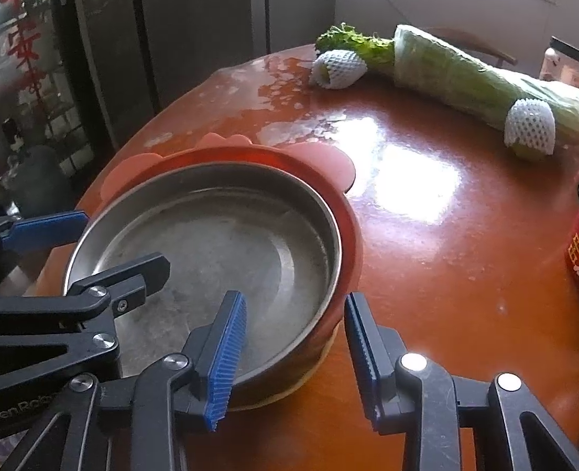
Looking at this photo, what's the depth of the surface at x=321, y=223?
15.2 centimeters
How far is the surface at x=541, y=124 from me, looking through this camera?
24.3 centimeters
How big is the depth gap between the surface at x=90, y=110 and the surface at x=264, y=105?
98.5 centimeters
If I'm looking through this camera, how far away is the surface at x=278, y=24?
83.2 centimeters
